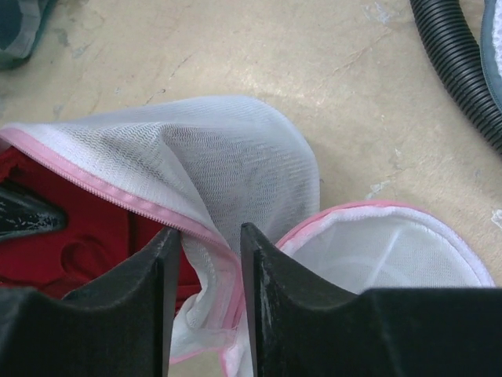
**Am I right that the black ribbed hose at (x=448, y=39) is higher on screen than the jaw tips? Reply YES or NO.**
YES

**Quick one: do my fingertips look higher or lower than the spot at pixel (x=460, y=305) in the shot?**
higher

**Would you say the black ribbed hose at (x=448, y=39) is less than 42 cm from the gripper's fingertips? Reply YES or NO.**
YES

